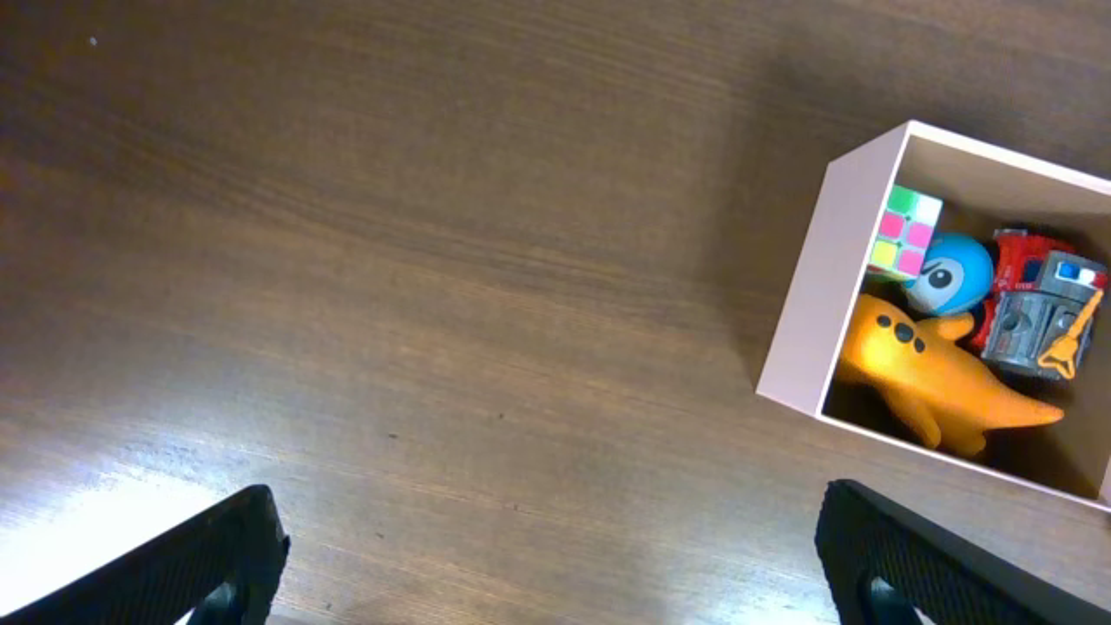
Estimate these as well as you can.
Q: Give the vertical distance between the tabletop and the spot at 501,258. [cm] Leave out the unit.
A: 0.0
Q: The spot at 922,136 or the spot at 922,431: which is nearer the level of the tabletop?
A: spot at 922,431
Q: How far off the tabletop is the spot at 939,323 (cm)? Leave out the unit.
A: 4.6
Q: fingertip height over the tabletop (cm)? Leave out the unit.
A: 34.0
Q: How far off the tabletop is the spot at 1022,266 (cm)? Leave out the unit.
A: 5.3
